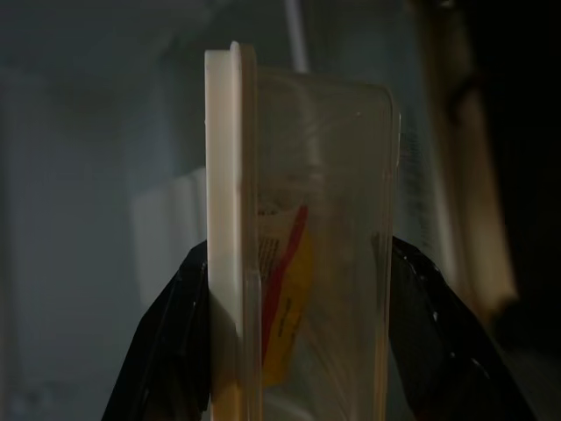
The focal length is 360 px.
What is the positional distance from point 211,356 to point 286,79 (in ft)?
0.235

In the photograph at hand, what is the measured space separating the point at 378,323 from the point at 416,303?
26 millimetres

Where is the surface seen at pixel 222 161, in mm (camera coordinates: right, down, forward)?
(-14, -11, 80)

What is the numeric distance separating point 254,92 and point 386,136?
4.8 centimetres

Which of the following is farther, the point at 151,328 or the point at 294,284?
the point at 294,284

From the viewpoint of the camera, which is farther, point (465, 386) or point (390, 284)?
point (390, 284)

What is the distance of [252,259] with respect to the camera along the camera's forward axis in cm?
7.9

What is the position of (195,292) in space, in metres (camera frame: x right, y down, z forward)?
(-0.019, 0.018, 0.076)

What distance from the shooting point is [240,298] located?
77 mm

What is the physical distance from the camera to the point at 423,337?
75 mm

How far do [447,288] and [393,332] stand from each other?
24 millimetres

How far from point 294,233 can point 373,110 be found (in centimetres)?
4.5

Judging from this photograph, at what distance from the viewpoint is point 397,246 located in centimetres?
9.5

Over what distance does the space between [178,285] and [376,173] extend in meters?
0.065

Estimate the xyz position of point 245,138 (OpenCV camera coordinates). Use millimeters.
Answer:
(-8, -16, 80)

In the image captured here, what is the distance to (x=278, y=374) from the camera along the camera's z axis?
0.095 meters

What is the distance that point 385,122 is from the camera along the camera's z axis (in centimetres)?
11.0

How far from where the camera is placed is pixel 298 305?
0.096 metres

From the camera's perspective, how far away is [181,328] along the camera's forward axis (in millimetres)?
67

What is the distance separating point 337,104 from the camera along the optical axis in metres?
0.105
